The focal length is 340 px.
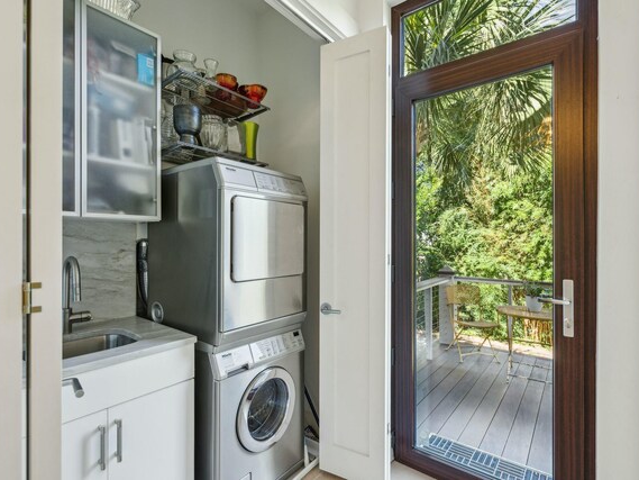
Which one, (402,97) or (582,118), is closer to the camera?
(582,118)

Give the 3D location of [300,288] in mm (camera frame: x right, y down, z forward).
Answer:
(-116, 289, 2047)

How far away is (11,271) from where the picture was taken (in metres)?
0.69

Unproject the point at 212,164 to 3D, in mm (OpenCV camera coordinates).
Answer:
(-499, -352, 1584)

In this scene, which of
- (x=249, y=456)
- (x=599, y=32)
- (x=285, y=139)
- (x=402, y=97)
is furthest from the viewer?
(x=285, y=139)

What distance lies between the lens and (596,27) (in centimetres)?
148

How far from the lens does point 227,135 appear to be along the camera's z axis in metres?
2.11

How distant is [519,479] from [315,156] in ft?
6.94

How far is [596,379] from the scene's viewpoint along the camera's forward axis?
1.45 meters

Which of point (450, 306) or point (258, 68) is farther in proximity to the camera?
point (258, 68)

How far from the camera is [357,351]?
1838 millimetres

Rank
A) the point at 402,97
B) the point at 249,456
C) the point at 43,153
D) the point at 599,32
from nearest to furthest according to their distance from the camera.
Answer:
1. the point at 43,153
2. the point at 599,32
3. the point at 249,456
4. the point at 402,97

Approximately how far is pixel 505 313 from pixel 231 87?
1.96 metres

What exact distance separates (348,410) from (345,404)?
0.04m

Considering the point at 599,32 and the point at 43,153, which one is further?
the point at 599,32

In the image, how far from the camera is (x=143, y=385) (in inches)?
53.3

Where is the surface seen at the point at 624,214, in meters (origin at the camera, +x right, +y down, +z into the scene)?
(1.20, -0.10, 1.37)

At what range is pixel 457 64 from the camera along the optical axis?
1.83 m

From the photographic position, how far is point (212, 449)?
5.11ft

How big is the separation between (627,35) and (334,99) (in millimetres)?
1241

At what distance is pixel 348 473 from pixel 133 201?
5.86 ft

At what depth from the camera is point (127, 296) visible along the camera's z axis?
1890 millimetres

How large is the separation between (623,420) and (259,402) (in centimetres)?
162
